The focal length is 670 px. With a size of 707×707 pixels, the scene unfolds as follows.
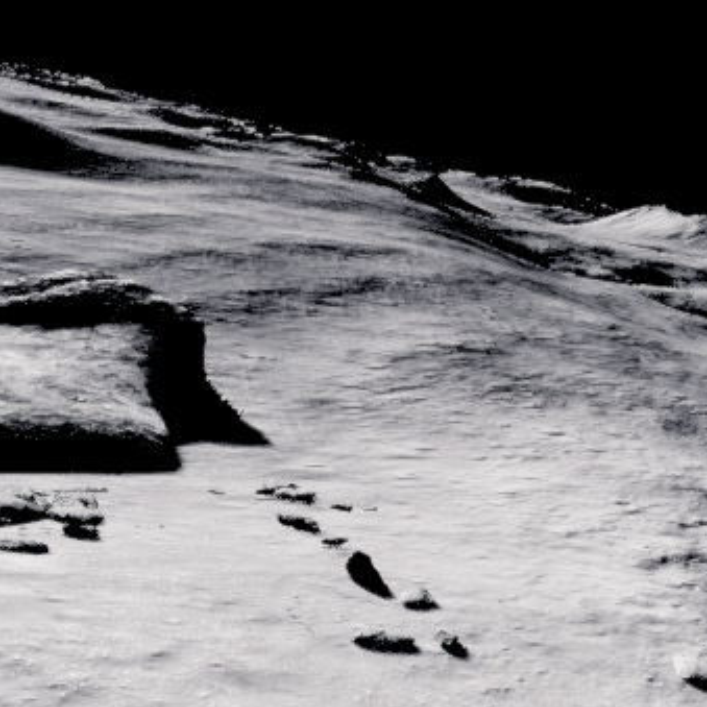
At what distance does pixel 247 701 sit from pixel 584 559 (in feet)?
45.0

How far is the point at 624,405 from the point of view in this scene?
4646cm

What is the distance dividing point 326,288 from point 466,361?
71.6 ft

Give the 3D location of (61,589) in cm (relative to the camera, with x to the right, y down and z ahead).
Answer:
(-463, 386, 1200)

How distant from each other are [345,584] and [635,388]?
43225 millimetres

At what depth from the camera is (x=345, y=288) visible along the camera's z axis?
7062cm

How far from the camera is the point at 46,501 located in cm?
1728

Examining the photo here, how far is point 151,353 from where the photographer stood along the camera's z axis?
3498cm

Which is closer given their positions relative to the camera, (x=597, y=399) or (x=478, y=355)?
(x=597, y=399)

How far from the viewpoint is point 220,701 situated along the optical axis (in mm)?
9187

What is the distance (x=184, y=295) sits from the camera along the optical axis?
60.7 meters

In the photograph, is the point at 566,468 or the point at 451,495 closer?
the point at 451,495

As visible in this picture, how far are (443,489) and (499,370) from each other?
87.2 feet

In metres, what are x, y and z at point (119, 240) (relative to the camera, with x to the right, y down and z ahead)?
(-24.10, -12.02, 76.37)

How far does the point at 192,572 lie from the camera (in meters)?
14.0

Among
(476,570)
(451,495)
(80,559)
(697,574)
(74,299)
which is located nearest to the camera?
(80,559)

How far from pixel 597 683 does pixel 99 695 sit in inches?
326

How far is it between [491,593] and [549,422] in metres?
26.4

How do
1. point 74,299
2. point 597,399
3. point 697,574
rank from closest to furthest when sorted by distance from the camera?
point 697,574 < point 74,299 < point 597,399

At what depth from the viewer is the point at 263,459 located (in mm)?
28297

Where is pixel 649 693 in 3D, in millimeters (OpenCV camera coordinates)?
(5491, 6301, 11690)

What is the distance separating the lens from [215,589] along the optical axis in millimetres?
13303
